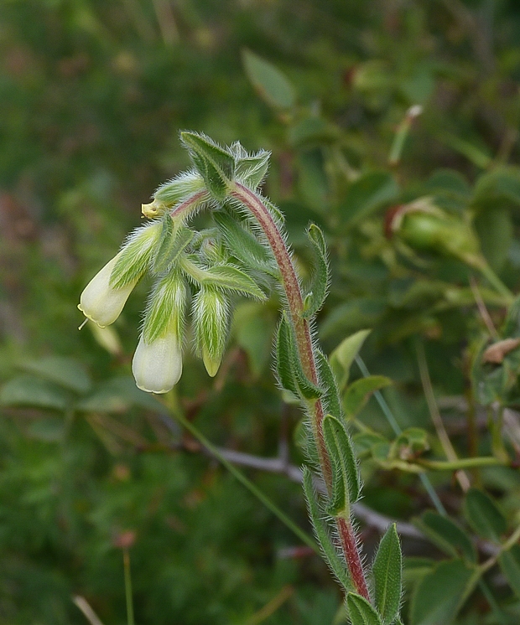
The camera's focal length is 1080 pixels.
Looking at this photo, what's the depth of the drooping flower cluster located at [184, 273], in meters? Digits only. 0.212
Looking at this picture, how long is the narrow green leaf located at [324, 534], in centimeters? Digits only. 2.4
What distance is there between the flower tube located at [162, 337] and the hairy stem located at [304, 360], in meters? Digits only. 0.029
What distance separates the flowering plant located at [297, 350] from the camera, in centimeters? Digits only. 19.6
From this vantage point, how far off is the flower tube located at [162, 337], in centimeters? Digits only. 20.8
